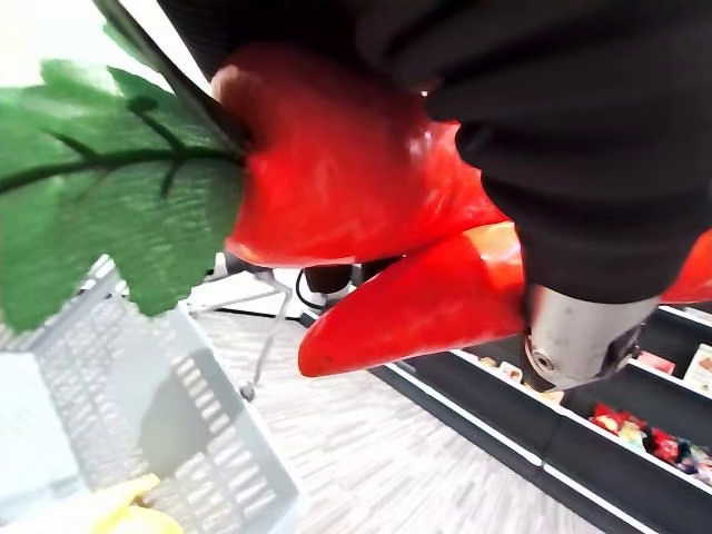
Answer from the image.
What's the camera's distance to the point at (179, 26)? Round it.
Around 8 centimetres.
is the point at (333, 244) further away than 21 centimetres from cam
No.
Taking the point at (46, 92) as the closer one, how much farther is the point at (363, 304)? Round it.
Around 6 centimetres.
